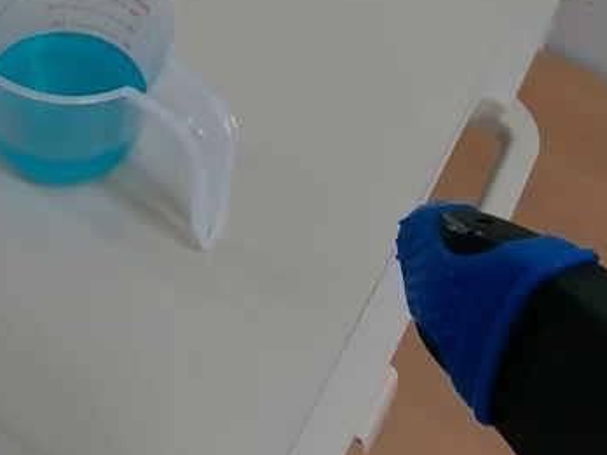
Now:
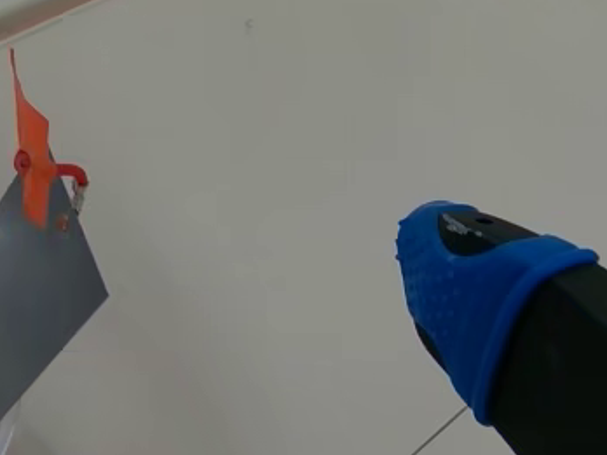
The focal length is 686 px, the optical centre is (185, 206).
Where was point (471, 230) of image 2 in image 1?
on the gripper
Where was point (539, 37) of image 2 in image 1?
out of view
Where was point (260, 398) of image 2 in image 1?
out of view
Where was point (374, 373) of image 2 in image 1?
out of view
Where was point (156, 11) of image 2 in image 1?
out of view
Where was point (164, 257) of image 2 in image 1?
out of view
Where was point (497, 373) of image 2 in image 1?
on the gripper
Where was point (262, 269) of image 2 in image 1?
out of view
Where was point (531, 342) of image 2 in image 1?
on the gripper
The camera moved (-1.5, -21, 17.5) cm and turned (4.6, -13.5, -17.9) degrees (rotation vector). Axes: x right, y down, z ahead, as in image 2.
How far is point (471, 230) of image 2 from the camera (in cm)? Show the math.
Match in image 1: it moves with the camera, so can't triangulate
Estimated depth ≈ 9.7 cm
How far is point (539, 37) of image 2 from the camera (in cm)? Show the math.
Match in image 1: out of view, so can't triangulate
Estimated depth ≈ 35.2 cm
